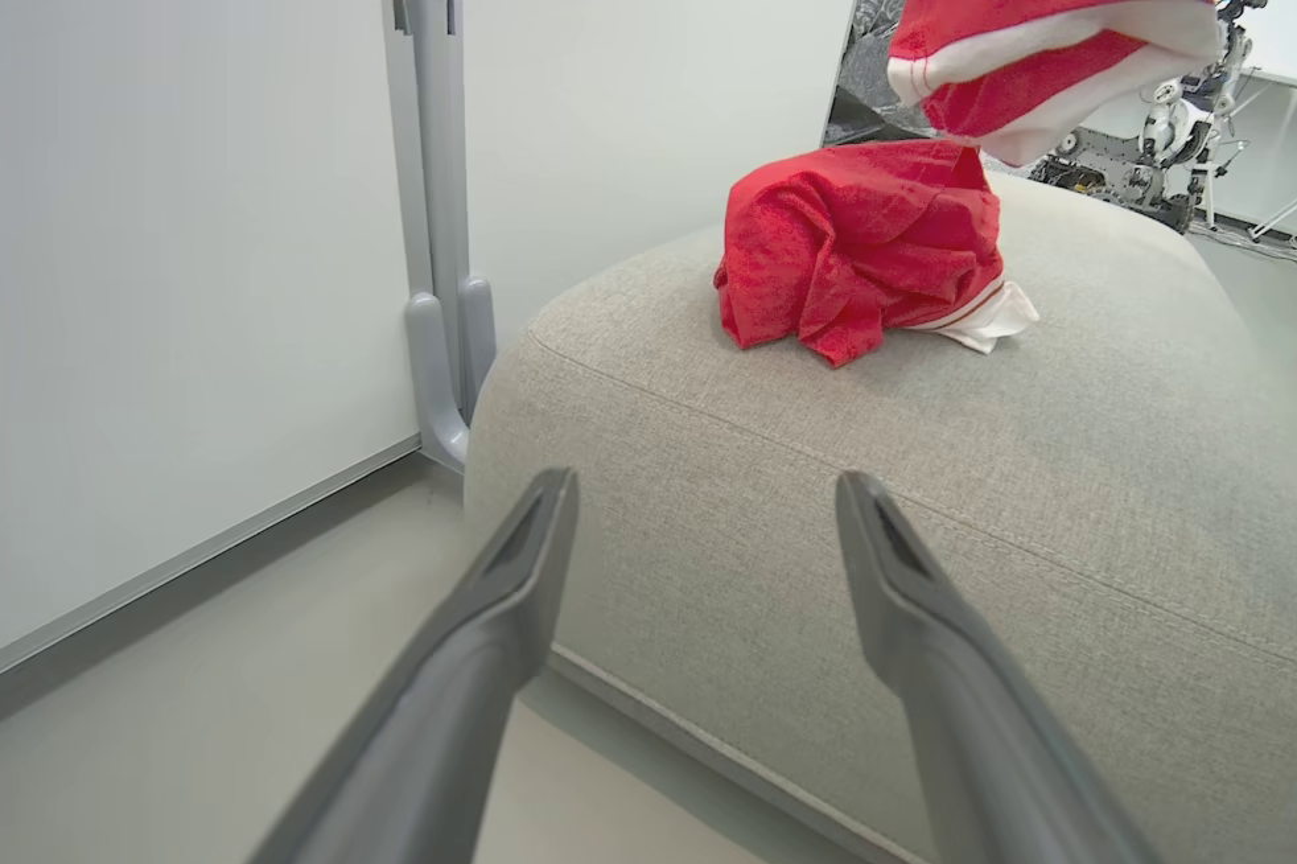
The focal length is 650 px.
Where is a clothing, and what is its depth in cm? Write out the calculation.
Pixel: (860, 233)
Edges: (717, 268), (996, 240)
Apparent size = sqrt((996 - 717)^2 + (268 - 240)^2) = 280 px
Real size ≈ 15.8 cm
Depth = focal length * real size / apparent size = 650 * 15.8 / 280 = 36.7 cm
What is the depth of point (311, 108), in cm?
48.7
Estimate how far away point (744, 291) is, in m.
0.365
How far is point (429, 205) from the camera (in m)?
0.627
